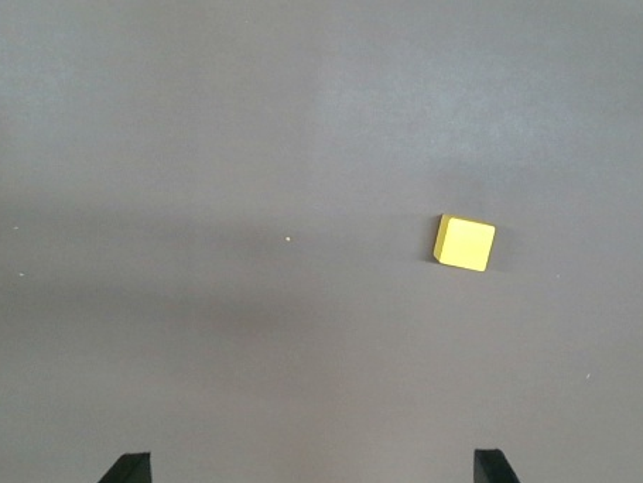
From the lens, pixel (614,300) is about 61.2 centimeters away.
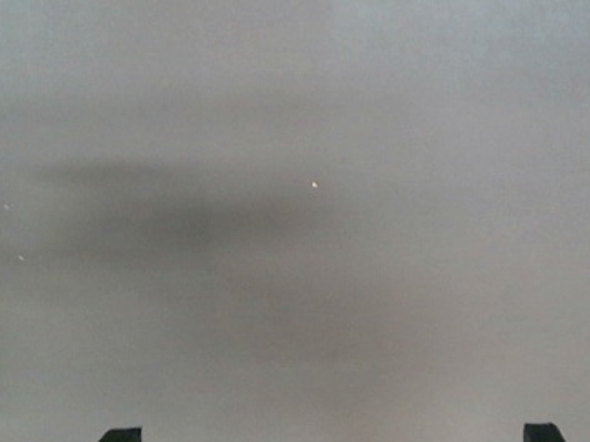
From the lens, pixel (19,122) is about 66.3 centimeters away.
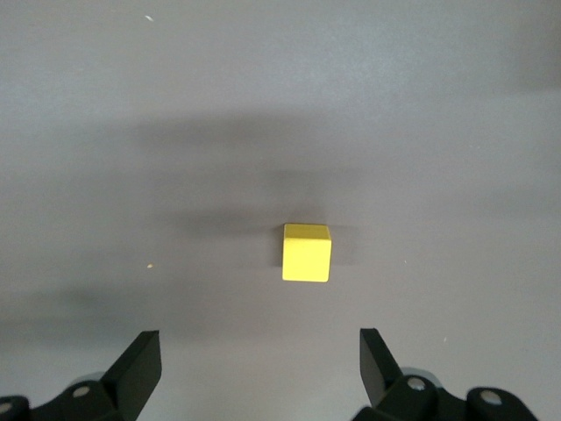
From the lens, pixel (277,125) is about 36.5 centimeters away.
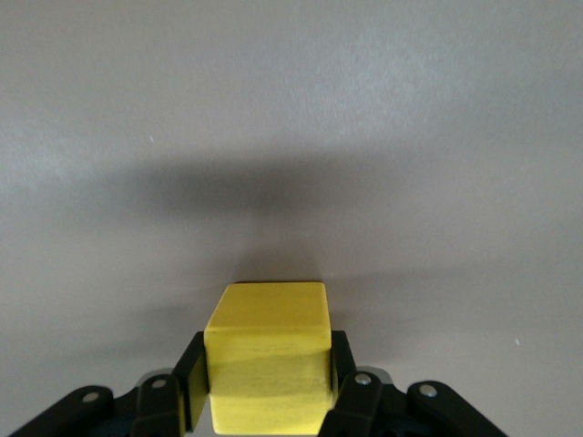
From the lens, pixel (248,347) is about 13.6 centimeters away.
